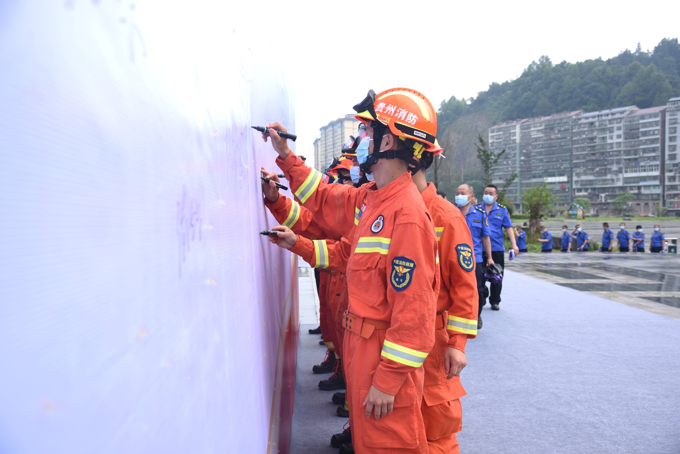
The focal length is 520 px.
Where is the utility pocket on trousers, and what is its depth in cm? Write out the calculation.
Pixel: (392, 422)
Edge pixels: (364, 445), (415, 395)
Size in pixels = √((415 - 364)² + (445 - 395)²) = 71 px
True size ≈ 26.8 cm
Depth = focal length · true size / size in pixels = 520 · 26.8 / 71 = 196.3 cm
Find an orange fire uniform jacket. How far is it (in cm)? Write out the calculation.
Pixel: (380, 261)
Edge pixels: (292, 153), (423, 361)
Size in pixels = √((423 - 292)² + (361 - 153)²) = 246 px
True size ≈ 94.0 cm
Depth = focal length · true size / size in pixels = 520 · 94.0 / 246 = 198.7 cm
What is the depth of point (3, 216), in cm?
87.2
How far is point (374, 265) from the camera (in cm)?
199.5
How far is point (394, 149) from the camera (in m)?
2.18
